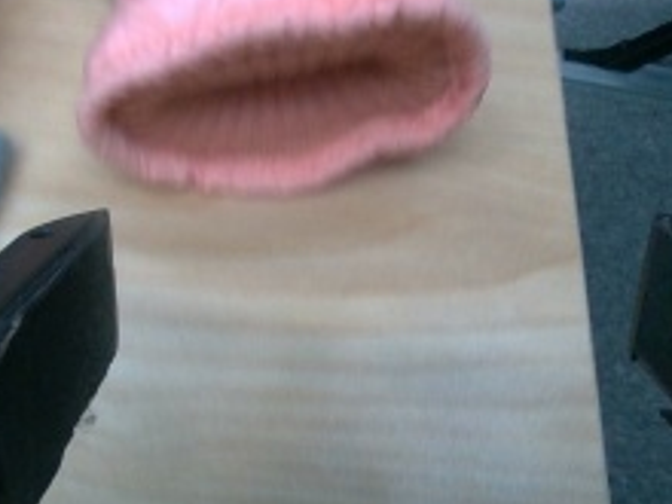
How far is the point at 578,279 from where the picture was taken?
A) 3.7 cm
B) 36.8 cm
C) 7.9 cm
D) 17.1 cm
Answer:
D
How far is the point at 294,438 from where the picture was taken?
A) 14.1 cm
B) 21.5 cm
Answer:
A
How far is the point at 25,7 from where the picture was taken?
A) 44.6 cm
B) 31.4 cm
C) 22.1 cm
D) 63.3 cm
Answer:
C
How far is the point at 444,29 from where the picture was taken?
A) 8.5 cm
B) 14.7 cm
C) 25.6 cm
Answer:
B
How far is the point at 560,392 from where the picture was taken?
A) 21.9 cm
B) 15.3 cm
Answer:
B
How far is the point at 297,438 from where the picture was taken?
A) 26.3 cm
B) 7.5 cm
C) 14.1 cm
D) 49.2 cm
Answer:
C
